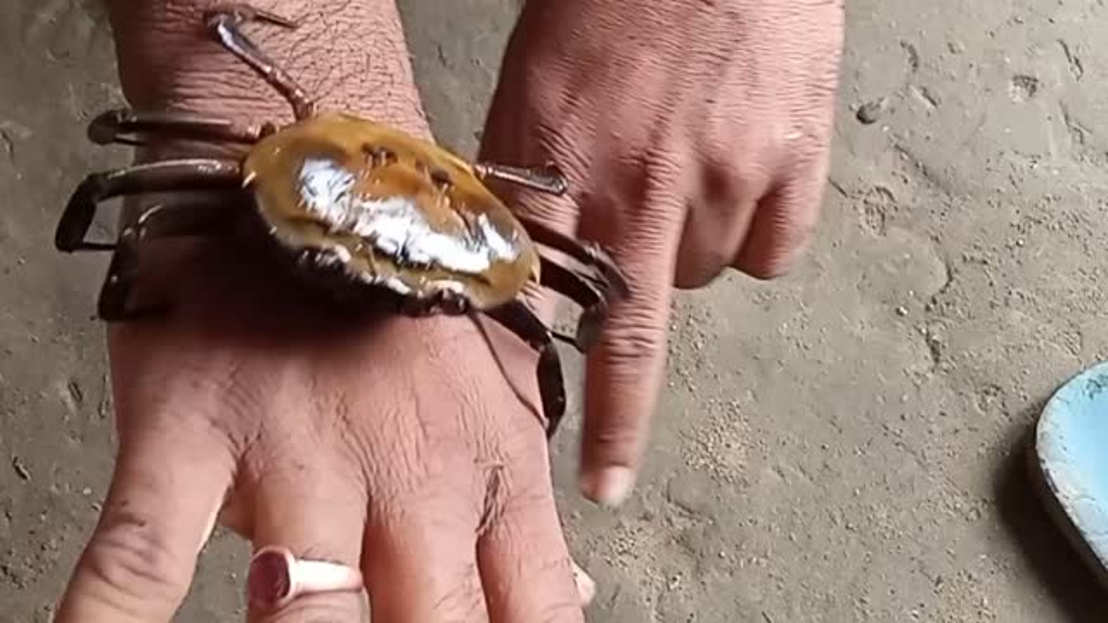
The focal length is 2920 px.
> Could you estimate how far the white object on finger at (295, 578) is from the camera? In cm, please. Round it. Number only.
53
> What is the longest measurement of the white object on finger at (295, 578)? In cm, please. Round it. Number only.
2
